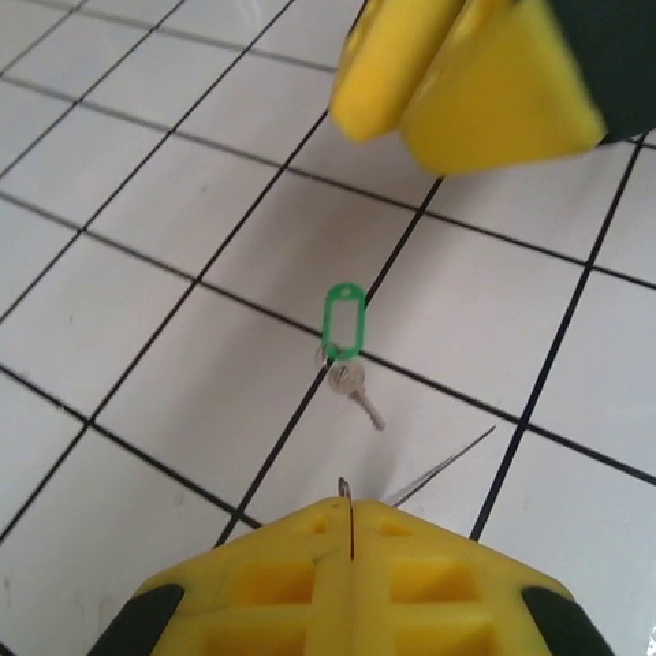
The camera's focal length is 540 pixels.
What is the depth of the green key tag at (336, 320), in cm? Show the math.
Actual size: about 2.3 cm
Opposite edges: (322, 320), (363, 322)
Size in the image = sqrt((363 - 322)^2 + (322 - 320)^2) = 41 px
Depth = focal length * actual size / size in the image = 540 * 2.3 / 41 = 30.3 cm
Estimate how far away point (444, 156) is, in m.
0.120
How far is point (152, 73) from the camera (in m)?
0.433
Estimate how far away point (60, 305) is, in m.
0.330
